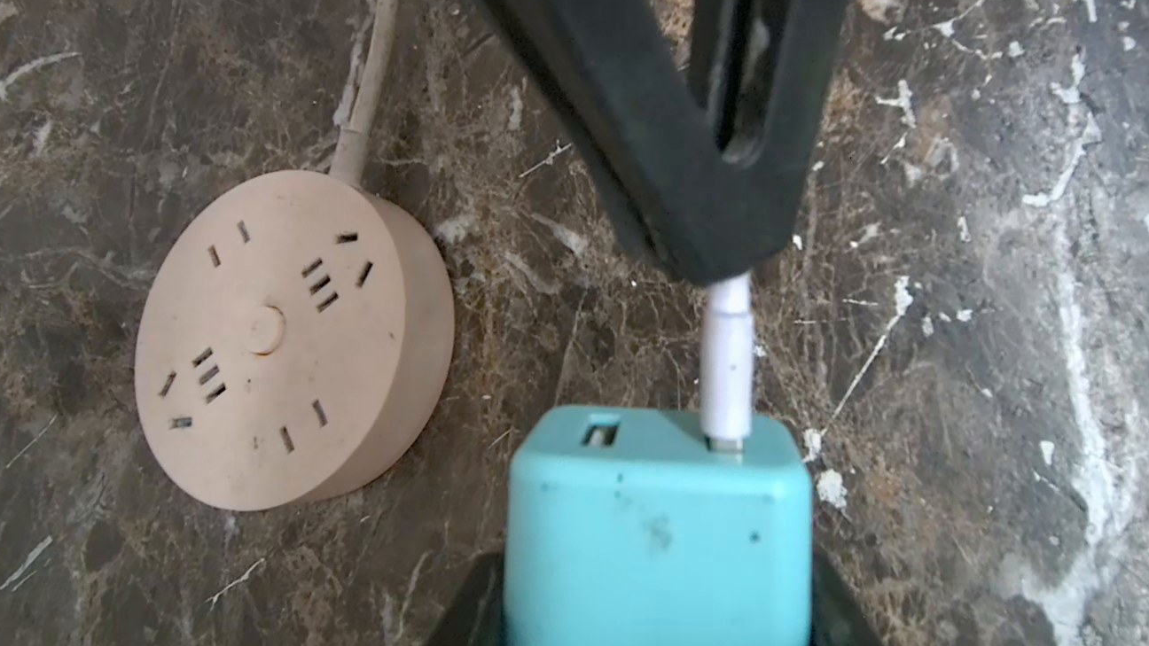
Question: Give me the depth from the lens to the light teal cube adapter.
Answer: Roughly 7.5 cm

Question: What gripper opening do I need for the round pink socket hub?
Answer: Roughly 10.5 cm

